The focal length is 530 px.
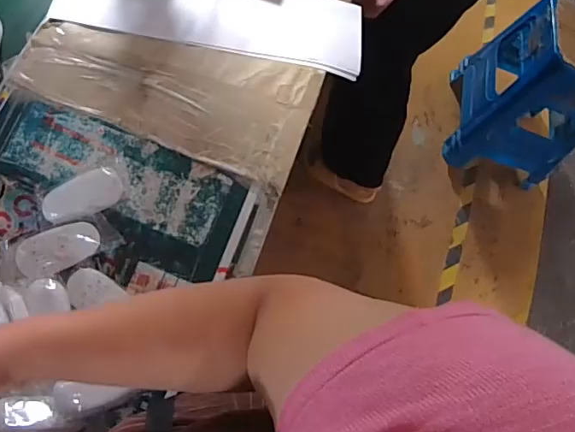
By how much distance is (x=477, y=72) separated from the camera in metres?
1.541

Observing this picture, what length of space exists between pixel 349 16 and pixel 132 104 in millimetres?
373

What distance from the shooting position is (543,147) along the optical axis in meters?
1.553

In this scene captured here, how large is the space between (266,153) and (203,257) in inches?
6.45

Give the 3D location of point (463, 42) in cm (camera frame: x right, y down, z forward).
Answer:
(66.1, -61.4, 179.2)

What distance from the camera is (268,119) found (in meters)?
0.714

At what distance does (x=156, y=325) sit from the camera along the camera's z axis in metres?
0.341

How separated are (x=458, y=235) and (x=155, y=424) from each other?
131.3 centimetres

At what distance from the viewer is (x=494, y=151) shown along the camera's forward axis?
156.2cm

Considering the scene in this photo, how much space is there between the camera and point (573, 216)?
171.9 cm

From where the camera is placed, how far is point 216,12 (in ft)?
2.437

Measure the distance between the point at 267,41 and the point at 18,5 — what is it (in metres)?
0.388

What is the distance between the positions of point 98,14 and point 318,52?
0.339m

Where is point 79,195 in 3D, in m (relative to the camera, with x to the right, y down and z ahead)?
(-0.260, -0.020, 0.627)

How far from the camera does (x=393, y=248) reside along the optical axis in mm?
1539

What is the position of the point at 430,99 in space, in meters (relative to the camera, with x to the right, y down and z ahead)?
(0.479, -0.374, 1.684)

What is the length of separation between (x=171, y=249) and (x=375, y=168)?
3.037 ft

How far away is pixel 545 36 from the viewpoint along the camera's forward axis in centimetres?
124.6
